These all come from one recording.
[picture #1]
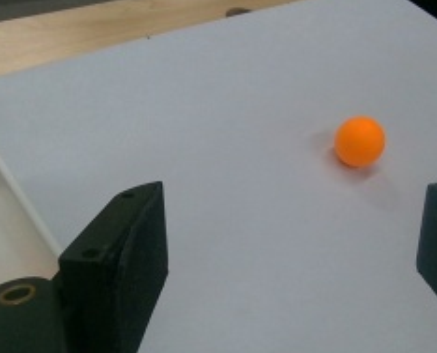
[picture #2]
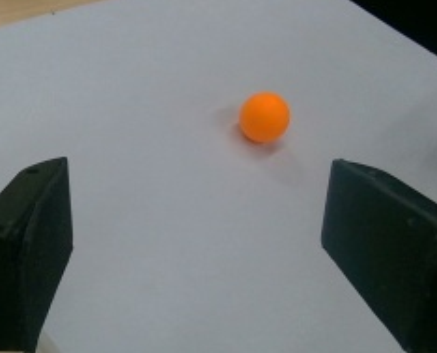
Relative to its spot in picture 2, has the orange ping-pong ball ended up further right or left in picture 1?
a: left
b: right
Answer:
b
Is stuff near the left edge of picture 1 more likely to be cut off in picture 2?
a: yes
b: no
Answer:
a
